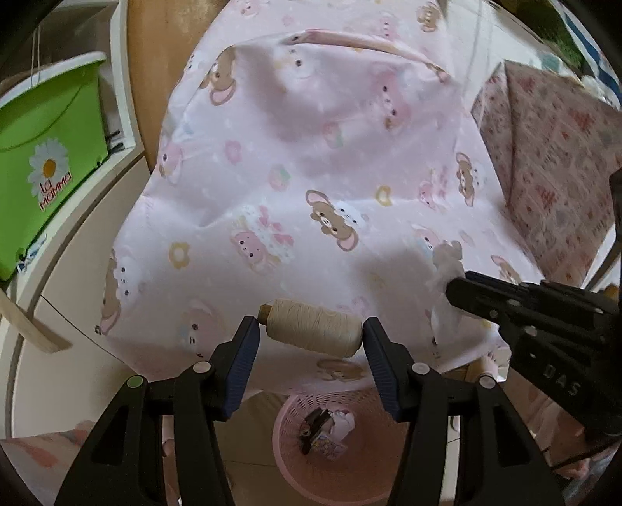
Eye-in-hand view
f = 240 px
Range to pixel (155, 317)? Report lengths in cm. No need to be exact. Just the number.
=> 18
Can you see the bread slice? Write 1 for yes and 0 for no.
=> 0
